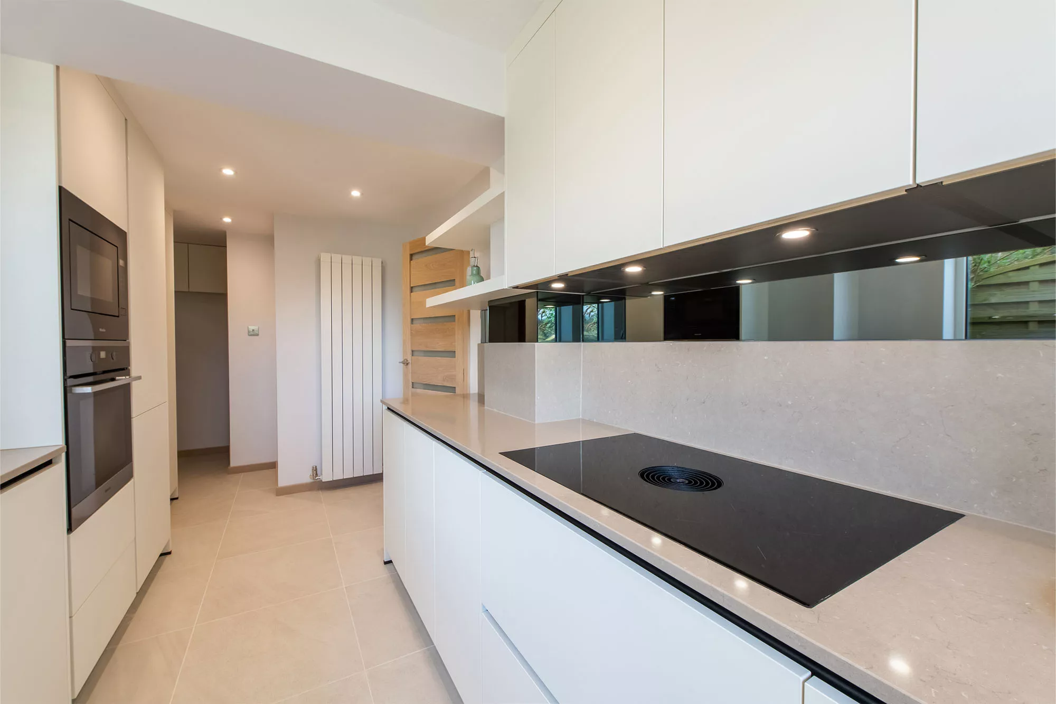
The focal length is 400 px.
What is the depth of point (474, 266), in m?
2.312
